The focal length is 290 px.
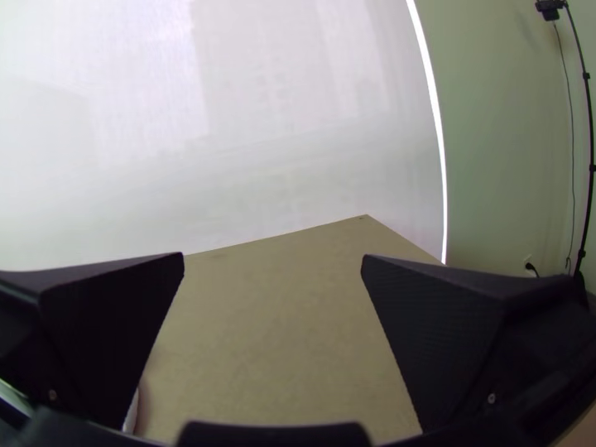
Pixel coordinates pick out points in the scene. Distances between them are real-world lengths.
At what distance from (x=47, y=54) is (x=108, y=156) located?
0.329 m

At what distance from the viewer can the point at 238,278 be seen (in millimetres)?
425

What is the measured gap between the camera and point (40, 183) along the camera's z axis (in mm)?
454

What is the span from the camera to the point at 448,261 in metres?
0.781

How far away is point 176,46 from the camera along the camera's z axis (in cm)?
46.0

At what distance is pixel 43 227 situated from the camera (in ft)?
1.574

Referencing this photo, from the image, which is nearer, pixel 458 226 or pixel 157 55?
pixel 157 55

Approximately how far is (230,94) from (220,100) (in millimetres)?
23

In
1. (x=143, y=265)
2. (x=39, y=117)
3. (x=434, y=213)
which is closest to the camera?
(x=143, y=265)

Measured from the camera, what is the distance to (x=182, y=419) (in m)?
0.186

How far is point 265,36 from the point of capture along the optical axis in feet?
1.626

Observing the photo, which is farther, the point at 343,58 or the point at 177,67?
the point at 343,58

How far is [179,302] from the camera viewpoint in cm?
37.7

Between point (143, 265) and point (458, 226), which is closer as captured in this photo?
point (143, 265)

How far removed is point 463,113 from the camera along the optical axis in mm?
611

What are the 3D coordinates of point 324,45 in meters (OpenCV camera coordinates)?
(0.064, -0.380, 0.528)

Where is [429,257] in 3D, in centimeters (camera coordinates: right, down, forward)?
(18.1, 5.0, 36.4)

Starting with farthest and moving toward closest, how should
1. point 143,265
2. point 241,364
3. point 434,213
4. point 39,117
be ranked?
point 434,213
point 39,117
point 241,364
point 143,265

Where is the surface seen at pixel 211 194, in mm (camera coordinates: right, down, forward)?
(-175, -56, 557)

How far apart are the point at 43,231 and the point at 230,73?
0.585 meters

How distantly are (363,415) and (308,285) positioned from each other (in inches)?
8.46

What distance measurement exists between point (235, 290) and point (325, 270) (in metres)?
0.133

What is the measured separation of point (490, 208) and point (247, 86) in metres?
0.692
